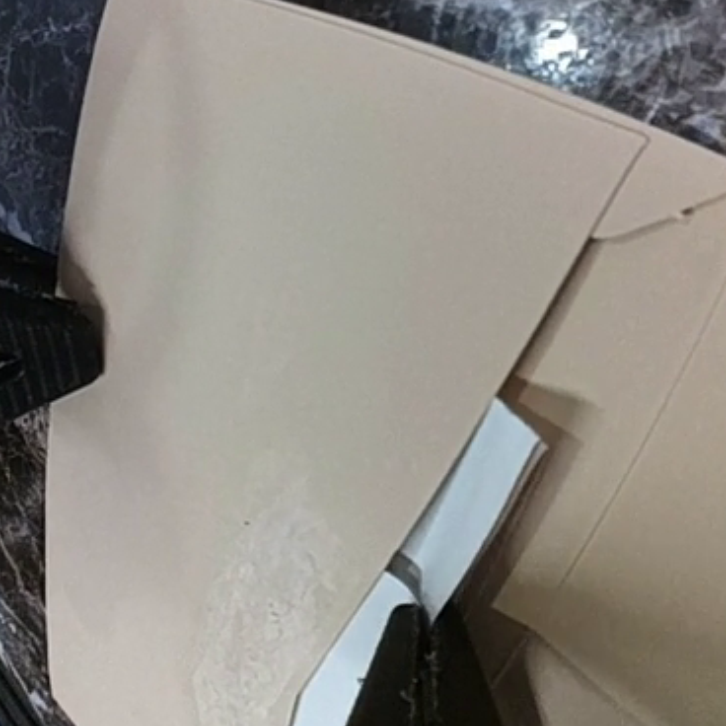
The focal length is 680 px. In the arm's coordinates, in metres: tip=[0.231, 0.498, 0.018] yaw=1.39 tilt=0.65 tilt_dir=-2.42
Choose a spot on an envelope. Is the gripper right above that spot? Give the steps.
Envelope: pixel (346, 233)
Spot straight below the gripper: (435, 619)
Offset right in the image ≈ -0.010 m
Offset up in the image ≈ 0.059 m
Image right, in the arm's axes = (cos(yaw), sin(yaw)) = (cos(1.39), sin(1.39)) = (0.180, 0.984)
Image up, in the arm's axes = (-sin(yaw), cos(yaw)) = (-0.984, 0.180)
Move = offset right × image right + offset up × image up = -0.010 × (0.180, 0.984) + 0.059 × (-0.984, 0.180) = (-0.060, 0.001) m
New position = tip + move = (0.231, 0.498) + (-0.060, 0.001) = (0.171, 0.499) m
Length of the move = √((-0.060)² + 0.001²) = 0.060 m
Lined up (within 0.02 m)? 0.060 ≥ 0.02, so no
